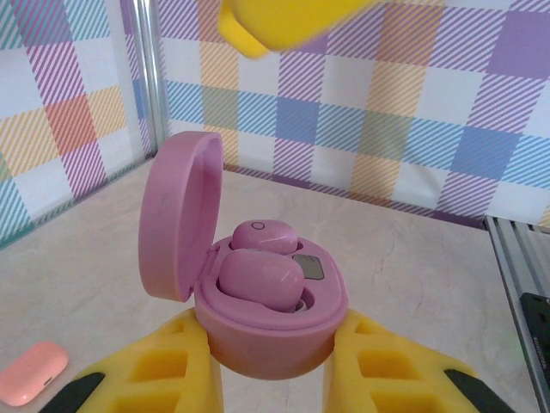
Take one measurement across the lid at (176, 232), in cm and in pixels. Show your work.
Actual size: about 4.0 cm
Opposite edges: (167, 298), (191, 131)
Size in the image = sqrt((191 - 167)^2 + (298 - 131)^2) = 169 px
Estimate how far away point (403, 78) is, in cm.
58.8
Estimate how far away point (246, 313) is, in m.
0.073
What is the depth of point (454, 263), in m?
0.524
